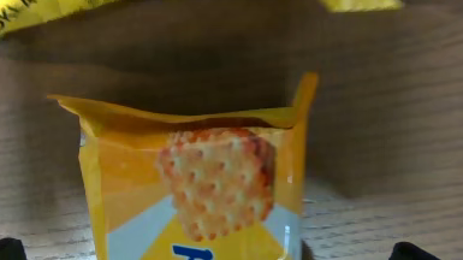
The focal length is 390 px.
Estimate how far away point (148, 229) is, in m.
0.090
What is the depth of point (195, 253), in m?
0.091
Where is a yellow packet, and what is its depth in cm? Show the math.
Location: (194, 177)
Edge pixels: (91, 222), (300, 203)
Apparent span = sqrt((300 - 91)^2 + (222 - 203)^2) = 210 px
Real span ≈ 4.9 cm
Depth = focal length * real span / apparent span = 390 * 4.9 / 210 = 9.1 cm
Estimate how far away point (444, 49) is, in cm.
10.7
